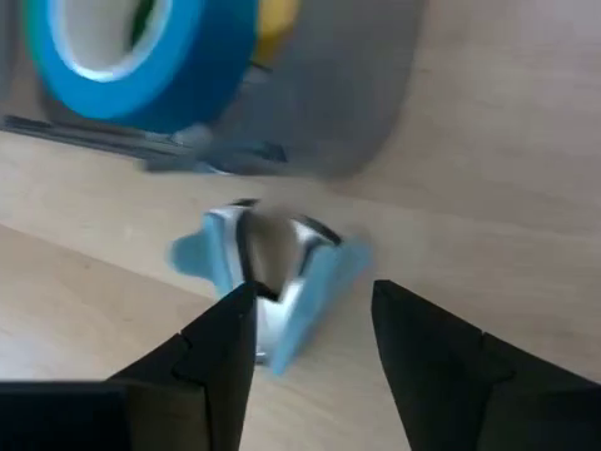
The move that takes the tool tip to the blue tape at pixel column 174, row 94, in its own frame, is 1.4 inches left, 2.0 inches up and 0.5 inches forward.
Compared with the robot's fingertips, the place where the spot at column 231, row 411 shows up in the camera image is lower.
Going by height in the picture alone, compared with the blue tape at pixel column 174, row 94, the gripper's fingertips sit lower.
